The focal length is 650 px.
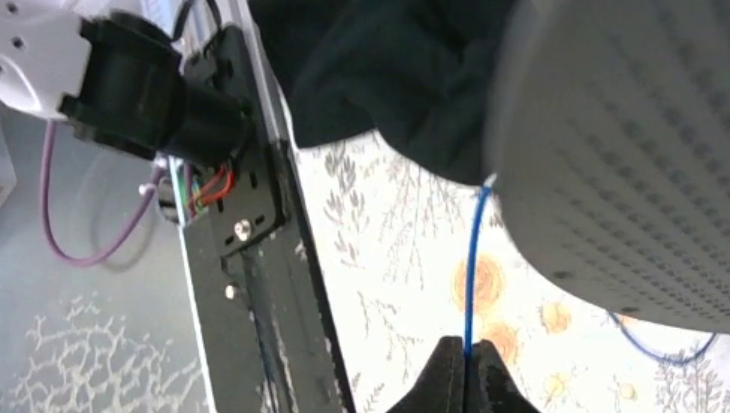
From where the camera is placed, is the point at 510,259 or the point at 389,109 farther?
the point at 389,109

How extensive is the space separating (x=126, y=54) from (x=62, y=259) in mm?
321

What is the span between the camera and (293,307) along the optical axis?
485mm

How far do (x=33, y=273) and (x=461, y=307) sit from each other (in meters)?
0.520

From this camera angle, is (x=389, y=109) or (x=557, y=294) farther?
(x=389, y=109)

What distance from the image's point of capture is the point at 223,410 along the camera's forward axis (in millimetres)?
503

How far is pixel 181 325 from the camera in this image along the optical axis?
0.558 meters

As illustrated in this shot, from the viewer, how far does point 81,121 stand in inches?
17.56

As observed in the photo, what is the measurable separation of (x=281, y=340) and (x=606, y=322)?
0.808ft

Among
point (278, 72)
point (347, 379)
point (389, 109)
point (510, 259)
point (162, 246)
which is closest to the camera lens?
point (510, 259)

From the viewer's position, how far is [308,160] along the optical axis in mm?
510

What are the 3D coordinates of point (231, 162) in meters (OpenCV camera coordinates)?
(-0.103, -0.033, 0.544)

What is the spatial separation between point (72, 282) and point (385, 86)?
1.390ft

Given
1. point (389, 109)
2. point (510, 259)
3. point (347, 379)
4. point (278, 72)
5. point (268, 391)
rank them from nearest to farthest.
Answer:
point (510, 259) → point (389, 109) → point (347, 379) → point (268, 391) → point (278, 72)

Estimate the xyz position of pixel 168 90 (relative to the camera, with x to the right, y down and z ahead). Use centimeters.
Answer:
(-13.3, -7.8, 48.5)

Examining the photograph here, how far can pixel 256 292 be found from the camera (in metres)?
0.511

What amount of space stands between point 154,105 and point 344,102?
5.34 inches

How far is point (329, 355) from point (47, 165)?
0.455m

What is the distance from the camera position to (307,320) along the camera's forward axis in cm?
47.3

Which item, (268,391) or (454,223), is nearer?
(454,223)

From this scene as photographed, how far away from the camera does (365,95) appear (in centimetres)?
41.4

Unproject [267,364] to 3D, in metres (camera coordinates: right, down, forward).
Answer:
(-0.071, 0.118, 0.488)

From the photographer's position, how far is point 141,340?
0.588m
